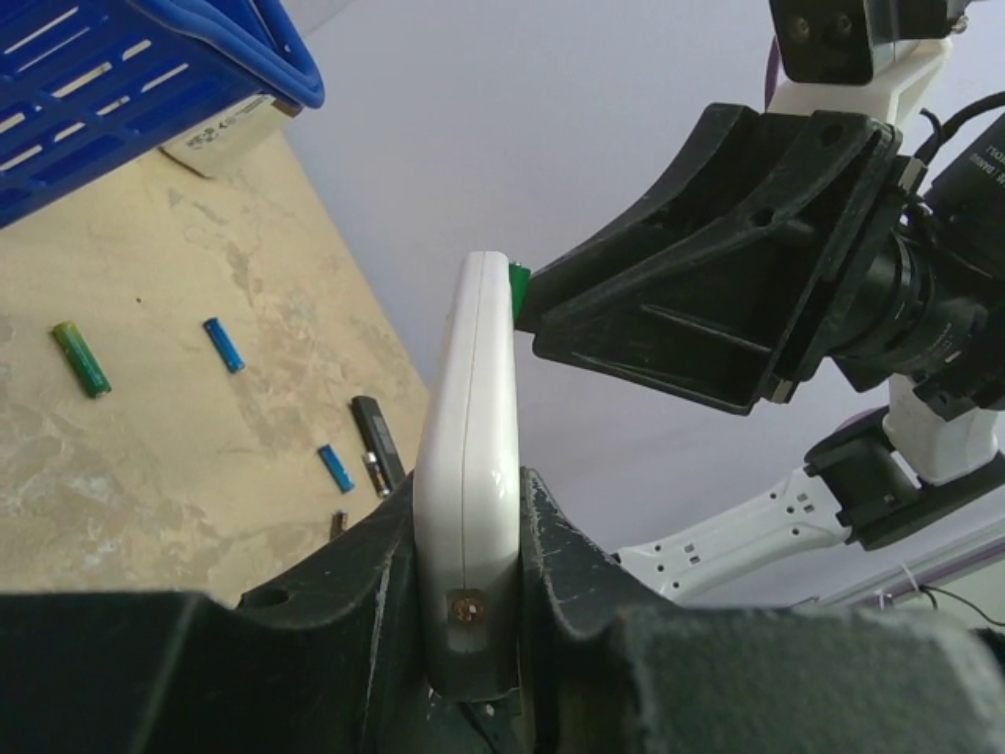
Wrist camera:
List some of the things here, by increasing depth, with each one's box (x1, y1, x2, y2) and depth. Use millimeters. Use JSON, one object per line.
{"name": "white plastic object", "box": [413, 251, 520, 701], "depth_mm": 92}
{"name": "blue plastic basket", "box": [0, 0, 323, 228], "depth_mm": 195}
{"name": "black plastic part", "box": [518, 105, 904, 413], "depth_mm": 203}
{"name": "blue battery", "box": [203, 317, 245, 374], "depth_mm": 450}
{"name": "blue battery", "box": [317, 445, 355, 493], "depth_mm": 505}

